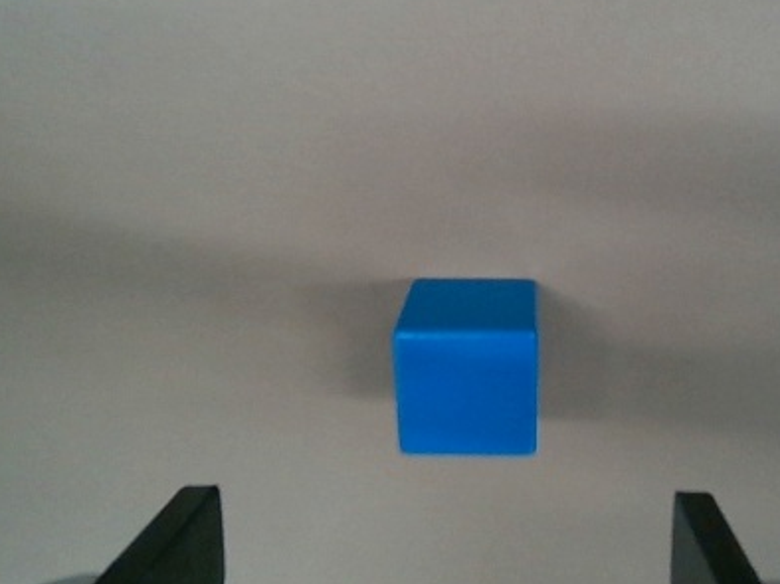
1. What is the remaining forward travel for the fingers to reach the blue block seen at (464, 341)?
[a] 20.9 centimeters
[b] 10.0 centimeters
[b] 10.0 centimeters
